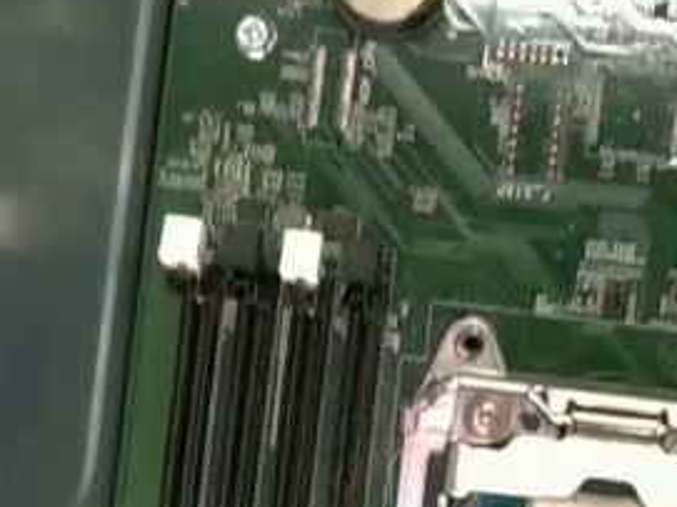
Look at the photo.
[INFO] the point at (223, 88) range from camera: 7.7 in
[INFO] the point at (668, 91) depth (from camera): 7.1 in
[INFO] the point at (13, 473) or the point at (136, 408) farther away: the point at (136, 408)
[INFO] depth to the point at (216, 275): 7.2 in
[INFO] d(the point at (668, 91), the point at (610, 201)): 0.9 in
